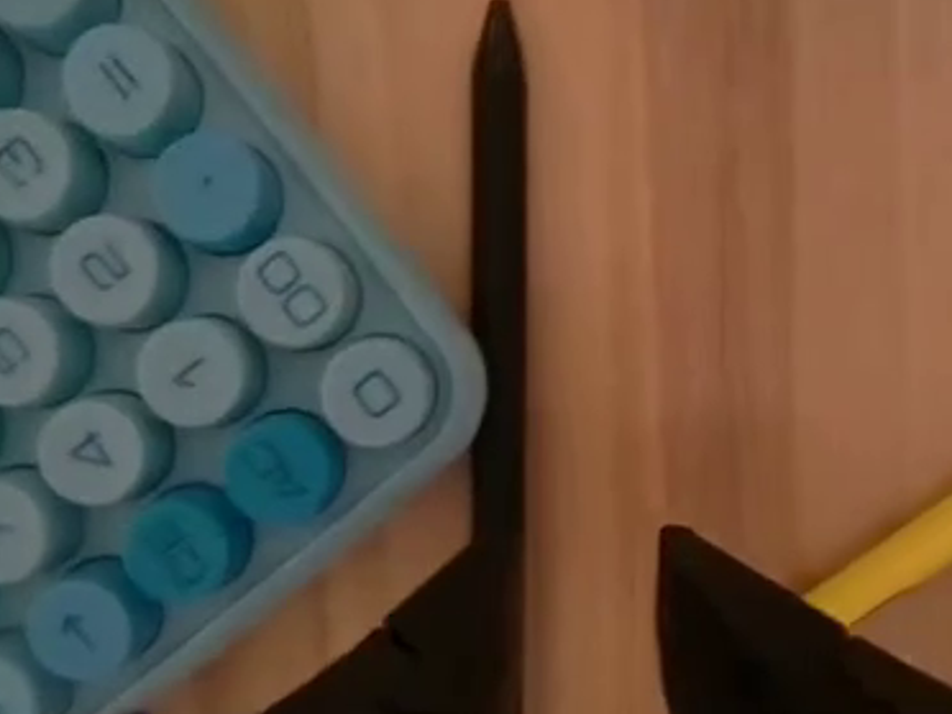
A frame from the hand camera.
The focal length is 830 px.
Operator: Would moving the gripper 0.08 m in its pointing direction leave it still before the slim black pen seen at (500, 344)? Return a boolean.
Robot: False
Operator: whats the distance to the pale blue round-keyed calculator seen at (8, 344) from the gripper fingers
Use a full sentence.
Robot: Right now, the pale blue round-keyed calculator seen at (8, 344) is 0.094 m from the gripper tips.
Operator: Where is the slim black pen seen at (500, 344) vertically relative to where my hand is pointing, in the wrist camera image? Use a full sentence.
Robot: Aligning the fingers with the slim black pen seen at (500, 344), as seen in the wrist camera, takes a vertical move of 0.019 m up.
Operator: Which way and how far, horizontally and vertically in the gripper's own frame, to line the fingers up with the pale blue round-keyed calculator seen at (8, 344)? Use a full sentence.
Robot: Aligning the claw with the pale blue round-keyed calculator seen at (8, 344) in the end effector's frame takes 0.087 m left and 0.025 m up.
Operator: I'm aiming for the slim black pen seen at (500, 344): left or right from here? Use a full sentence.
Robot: The side of the gripper that the slim black pen seen at (500, 344) is on is the left.
